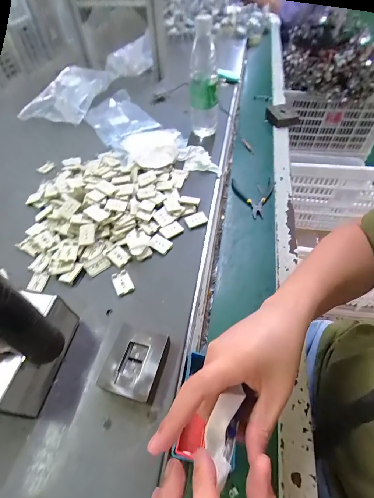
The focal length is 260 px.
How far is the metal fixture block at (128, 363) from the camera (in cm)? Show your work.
Opposite edges: (145, 331), (122, 396)
Physical span ≈ 8.8 cm
Span in pixels = √((145 - 122)² + (396 - 331)²) = 69 px
Distance = focal length × physical span / span in pixels = 260 × 8.8 / 69 = 33.2 cm
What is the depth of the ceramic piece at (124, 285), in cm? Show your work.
Opposite edges: (115, 273), (125, 295)
Physical span ≈ 3.8 cm
Span in pixels = √((125 - 115)² + (295 - 273)²) = 24 px
Distance = focal length × physical span / span in pixels = 260 × 3.8 / 24 = 41.2 cm
